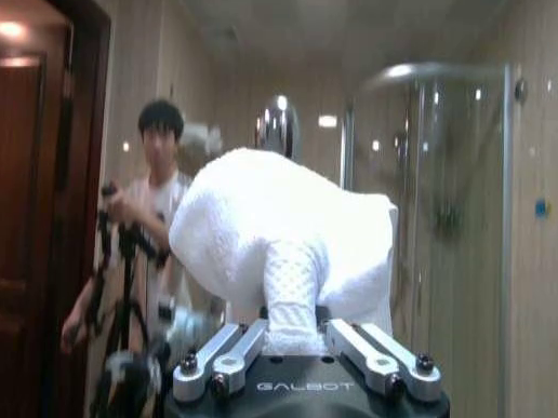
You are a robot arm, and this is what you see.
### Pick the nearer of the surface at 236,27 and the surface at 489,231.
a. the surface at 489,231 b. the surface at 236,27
a. the surface at 489,231

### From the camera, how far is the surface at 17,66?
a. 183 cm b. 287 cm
a. 183 cm

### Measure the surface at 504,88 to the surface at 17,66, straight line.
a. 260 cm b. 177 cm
a. 260 cm

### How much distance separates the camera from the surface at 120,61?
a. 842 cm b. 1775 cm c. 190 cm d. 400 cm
c. 190 cm

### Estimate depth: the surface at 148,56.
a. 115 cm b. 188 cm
b. 188 cm

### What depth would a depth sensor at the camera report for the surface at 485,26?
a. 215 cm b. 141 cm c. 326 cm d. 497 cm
a. 215 cm

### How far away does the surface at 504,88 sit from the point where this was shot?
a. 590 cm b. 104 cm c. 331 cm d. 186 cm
d. 186 cm

